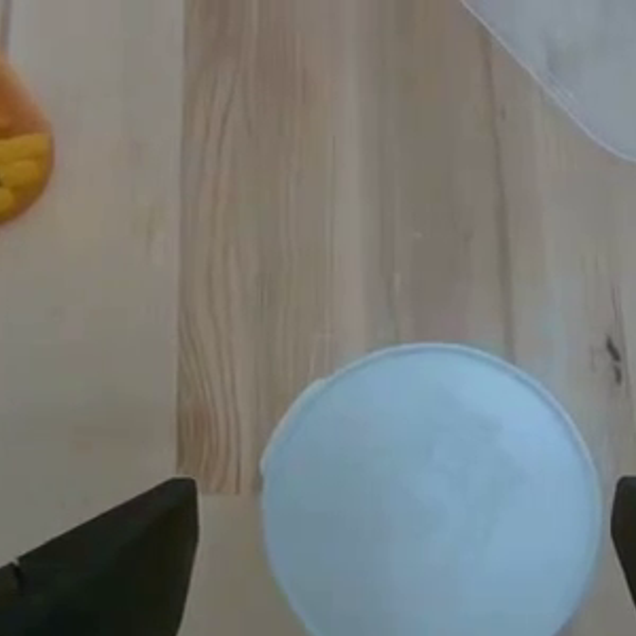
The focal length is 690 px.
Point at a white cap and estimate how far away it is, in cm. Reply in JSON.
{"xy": [435, 507], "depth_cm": 9.0}
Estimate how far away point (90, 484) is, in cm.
15.5
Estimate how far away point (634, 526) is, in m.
0.100
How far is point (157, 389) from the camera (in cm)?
15.9
